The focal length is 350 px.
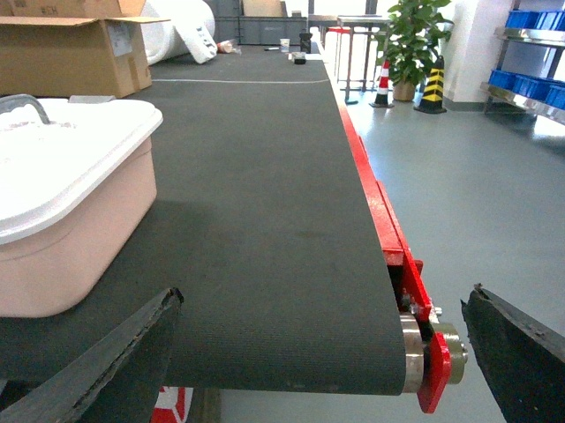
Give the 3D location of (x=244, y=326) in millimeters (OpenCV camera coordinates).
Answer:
(-47, 117, 381)

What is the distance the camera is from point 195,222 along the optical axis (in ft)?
1.789

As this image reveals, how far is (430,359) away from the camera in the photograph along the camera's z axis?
381 mm

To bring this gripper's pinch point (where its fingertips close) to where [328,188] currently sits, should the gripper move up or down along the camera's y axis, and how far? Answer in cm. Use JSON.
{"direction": "up", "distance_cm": 8.0}

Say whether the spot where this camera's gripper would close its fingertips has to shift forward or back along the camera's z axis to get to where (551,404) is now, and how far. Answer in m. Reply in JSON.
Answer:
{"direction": "back", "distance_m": 0.031}

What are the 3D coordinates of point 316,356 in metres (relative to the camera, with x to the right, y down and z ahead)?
(0.029, 0.143, 0.364)

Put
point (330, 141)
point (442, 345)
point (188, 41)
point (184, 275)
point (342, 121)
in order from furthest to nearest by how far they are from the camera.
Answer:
1. point (188, 41)
2. point (342, 121)
3. point (330, 141)
4. point (184, 275)
5. point (442, 345)

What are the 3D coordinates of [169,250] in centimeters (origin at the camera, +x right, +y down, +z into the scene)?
(-16.3, 4.4, 48.2)

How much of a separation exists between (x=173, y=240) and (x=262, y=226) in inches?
5.17

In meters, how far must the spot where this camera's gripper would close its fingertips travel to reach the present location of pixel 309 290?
0.325

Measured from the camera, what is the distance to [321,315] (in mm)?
390

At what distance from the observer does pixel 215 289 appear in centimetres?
42.0

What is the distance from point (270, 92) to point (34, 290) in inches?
46.19

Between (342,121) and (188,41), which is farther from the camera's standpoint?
(188,41)

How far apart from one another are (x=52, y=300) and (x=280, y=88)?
1.229 meters

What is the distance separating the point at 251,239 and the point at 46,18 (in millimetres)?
1137

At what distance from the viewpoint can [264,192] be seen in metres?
0.638

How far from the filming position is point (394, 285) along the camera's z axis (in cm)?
50.0

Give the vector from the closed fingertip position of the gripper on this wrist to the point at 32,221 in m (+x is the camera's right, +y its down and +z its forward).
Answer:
(-0.213, -0.021, 0.177)

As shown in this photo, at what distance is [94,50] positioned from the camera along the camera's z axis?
1.143 metres

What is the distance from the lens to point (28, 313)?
350mm

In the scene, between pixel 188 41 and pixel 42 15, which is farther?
pixel 188 41

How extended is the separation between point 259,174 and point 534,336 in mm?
649

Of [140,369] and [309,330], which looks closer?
[140,369]

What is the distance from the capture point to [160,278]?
1.421ft

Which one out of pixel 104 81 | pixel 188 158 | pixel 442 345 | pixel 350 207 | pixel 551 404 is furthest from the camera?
pixel 104 81

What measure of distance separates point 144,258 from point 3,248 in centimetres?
17.6
